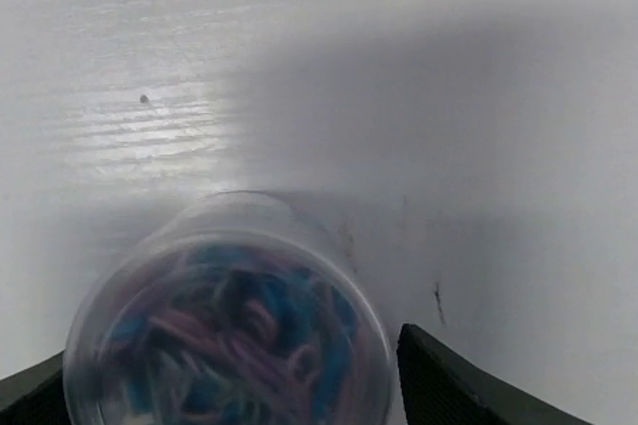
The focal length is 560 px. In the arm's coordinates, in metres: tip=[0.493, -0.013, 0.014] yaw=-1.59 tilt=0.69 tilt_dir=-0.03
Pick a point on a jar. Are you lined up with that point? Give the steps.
Jar: at (228, 357)
Spot straight below the gripper: (264, 333)
Offset right in the image ≈ -0.004 m
Offset up in the image ≈ 0.010 m, after correcting for the viewing angle (in raw pixels, the point is below the landing spot)
Image right, in the arm's axes = (cos(yaw), sin(yaw)) = (cos(-1.59), sin(-1.59)) = (-0.019, -1.000)
Image up, in the arm's axes = (-sin(yaw), cos(yaw)) = (1.000, -0.019)
Move = offset right * image right + offset up * image up = -0.004 * (-0.019, -1.000) + 0.010 * (1.000, -0.019) = (0.010, 0.004) m
Goal = tip + move = (0.493, -0.013) + (0.010, 0.004) = (0.503, -0.009) m
Distance to move = sqrt(0.010^2 + 0.004^2) = 0.011 m
Lined up (within 0.02 m)? 0.011 < 0.02, so yes
